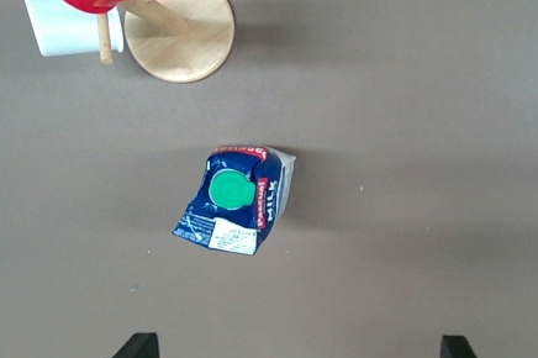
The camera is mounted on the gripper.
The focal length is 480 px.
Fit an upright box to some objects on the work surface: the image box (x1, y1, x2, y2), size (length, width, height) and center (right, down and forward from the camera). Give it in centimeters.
blue snack package: [173, 146, 295, 256]; [8.9, 7.0, 20.0]; [-1.4, 0.5, 48.7] cm

